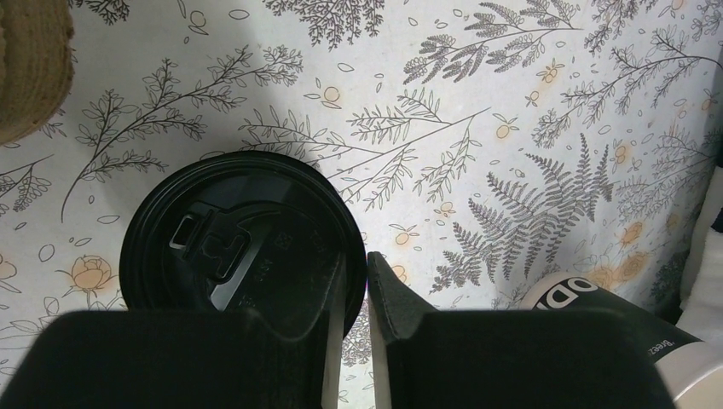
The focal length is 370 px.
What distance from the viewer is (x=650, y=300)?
1.159 feet

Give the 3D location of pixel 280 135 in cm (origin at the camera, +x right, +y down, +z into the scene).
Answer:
(-4.1, -3.6, 17.9)

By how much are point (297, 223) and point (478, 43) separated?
0.135 metres

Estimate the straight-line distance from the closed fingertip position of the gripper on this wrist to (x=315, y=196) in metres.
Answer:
0.029

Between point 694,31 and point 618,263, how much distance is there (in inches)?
7.03

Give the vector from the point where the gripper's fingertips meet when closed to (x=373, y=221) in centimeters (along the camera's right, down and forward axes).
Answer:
(0.8, -1.1, 6.7)

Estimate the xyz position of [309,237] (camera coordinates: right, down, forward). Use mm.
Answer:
(-22, 12, 152)

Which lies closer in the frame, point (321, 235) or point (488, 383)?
point (488, 383)

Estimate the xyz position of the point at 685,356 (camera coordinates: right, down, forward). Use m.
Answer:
(0.174, 0.080, 0.196)

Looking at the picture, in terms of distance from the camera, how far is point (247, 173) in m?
0.143

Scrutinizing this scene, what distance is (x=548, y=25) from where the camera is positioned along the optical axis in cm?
20.2

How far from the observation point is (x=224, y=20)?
0.502 feet

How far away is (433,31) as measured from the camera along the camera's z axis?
0.183 metres

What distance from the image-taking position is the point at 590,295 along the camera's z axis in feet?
0.840

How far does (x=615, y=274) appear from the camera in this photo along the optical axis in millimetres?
317

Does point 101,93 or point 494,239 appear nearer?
point 101,93

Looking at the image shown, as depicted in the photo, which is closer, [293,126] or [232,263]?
[232,263]

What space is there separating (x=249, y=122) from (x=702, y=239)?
1.198ft

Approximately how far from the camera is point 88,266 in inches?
6.88

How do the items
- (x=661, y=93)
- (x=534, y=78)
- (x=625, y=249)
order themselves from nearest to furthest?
(x=534, y=78) → (x=661, y=93) → (x=625, y=249)

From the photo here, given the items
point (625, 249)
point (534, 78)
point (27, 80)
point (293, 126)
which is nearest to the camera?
point (27, 80)

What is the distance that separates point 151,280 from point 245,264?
0.035m

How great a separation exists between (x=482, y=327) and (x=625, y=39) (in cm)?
26.6

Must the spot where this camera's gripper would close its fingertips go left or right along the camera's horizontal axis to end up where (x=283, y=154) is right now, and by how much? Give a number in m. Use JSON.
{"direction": "left", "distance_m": 0.038}

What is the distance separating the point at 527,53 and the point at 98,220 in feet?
0.777

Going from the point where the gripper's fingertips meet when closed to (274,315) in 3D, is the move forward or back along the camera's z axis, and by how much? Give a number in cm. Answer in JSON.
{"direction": "back", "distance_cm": 6.9}

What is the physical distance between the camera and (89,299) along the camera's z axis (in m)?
0.181
